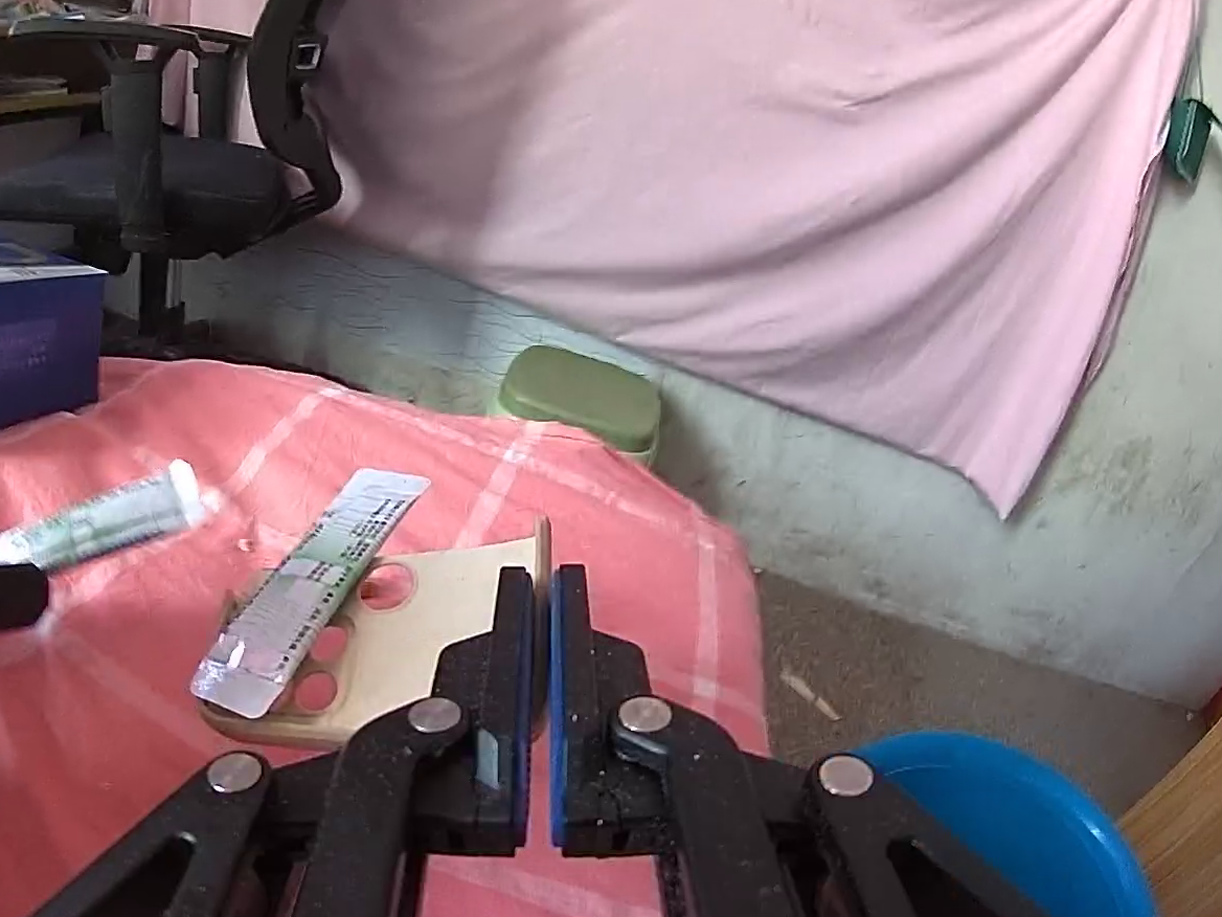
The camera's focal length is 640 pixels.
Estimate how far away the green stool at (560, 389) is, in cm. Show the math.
True size ≈ 23.4 cm
Opposite edges: (506, 370), (661, 426)
Size in pixels = sqrt((661 - 506)^2 + (426 - 370)^2) = 165 px
Depth = focal length * true size / size in pixels = 640 * 23.4 / 165 = 90.8 cm
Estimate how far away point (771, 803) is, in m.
0.066
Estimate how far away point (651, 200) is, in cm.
92.1
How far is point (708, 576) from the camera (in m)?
0.284
